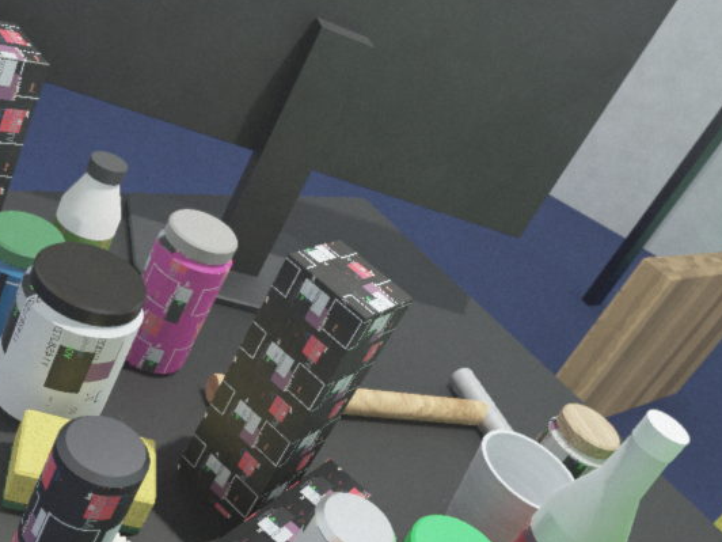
Question: What's nearer the camera in this picture, the box at (292, 378) or pixel (30, 204)?
Answer: The box at (292, 378)

Question: Pixel (171, 146) is less than 1000 mm from camera, true? Write 1 for yes and 0 for no.
Answer: 0

Question: Straight-line distance, the box at (292, 378) to pixel (171, 146)?
Answer: 2178 mm

Question: i need the depth for pixel (318, 401)
Answer: 625 mm

Question: Judging from the image, how far is pixel (278, 446) from pixel (318, 401)?
Answer: 50 mm

Question: Tell me the distance from the viewpoint to pixel (278, 446).
Answer: 646 mm

Question: Work out which of pixel (72, 522) and pixel (234, 207) is closer to the camera.
Answer: Pixel (72, 522)

